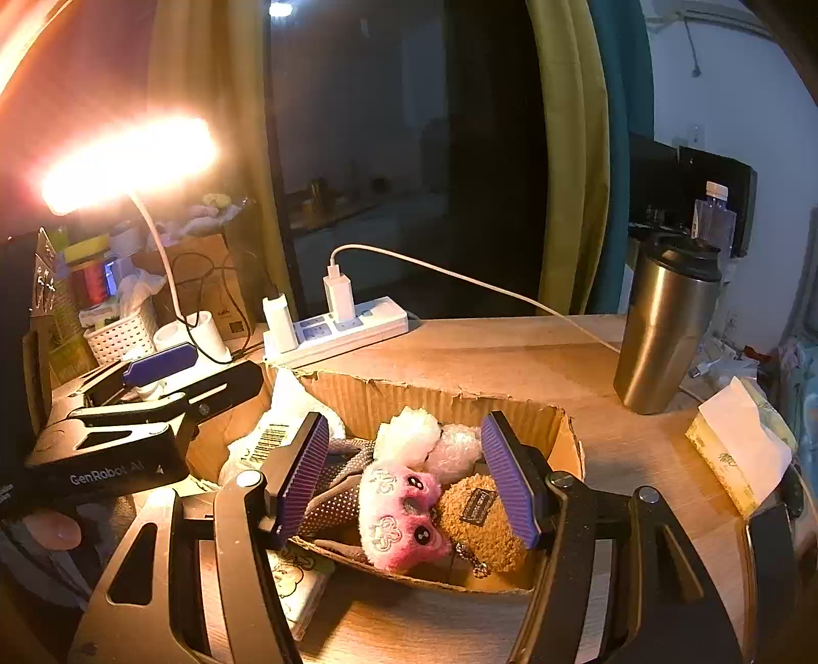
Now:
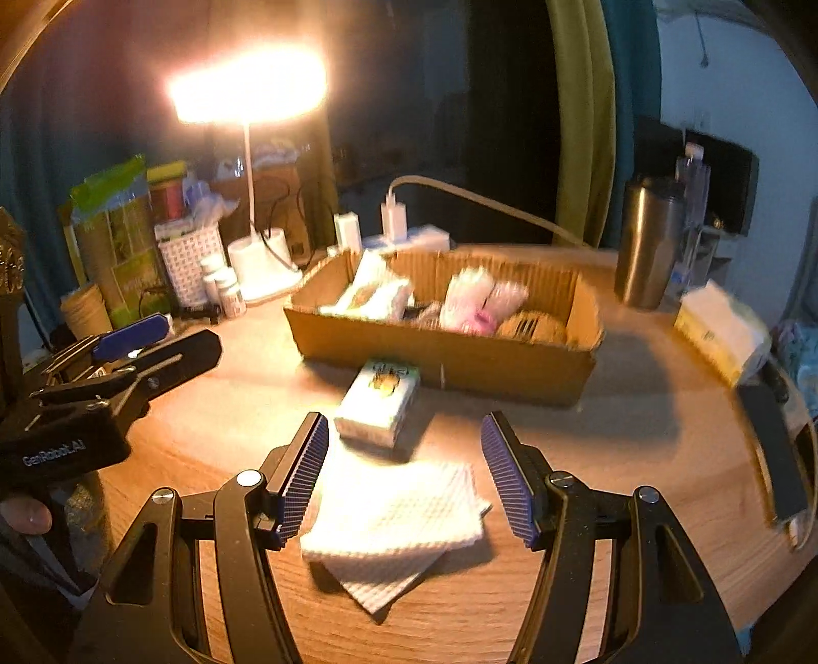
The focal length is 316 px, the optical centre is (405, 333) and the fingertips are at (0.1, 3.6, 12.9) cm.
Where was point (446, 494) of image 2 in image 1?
out of view
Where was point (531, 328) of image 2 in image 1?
[485, 509]
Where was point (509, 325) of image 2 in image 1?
[457, 496]
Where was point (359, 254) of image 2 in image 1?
[275, 369]
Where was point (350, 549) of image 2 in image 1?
out of view
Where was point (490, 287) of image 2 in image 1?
[432, 440]
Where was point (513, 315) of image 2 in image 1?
[464, 478]
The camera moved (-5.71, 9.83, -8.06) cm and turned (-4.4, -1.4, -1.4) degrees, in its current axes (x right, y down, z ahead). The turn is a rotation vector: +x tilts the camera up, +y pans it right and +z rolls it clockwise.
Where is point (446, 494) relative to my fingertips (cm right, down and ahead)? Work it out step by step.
Match in image 1: out of view, so can't triangulate
Estimated depth: about 17.8 cm
Right of the camera: about 2.6 cm
Down from the camera: about 10.0 cm
From the fingertips = (right, down, depth) - fingertips = (2.6, 10.0, 17.8) - (0.1, 3.6, 12.9) = (2.5, 6.4, 4.9) cm
Between the fingers? no
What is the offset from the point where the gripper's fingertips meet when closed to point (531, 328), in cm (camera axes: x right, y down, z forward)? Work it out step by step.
Match in image 1: (485, 509)
Lens distortion: too large to triangulate
Estimated depth: about 24.9 cm
Right of the camera: about 10.6 cm
Down from the camera: about -0.4 cm
From the fingertips = (right, down, depth) - fingertips = (10.6, -0.4, 24.9) - (0.1, 3.6, 12.9) = (10.5, -4.0, 12.0) cm
Between the fingers? no
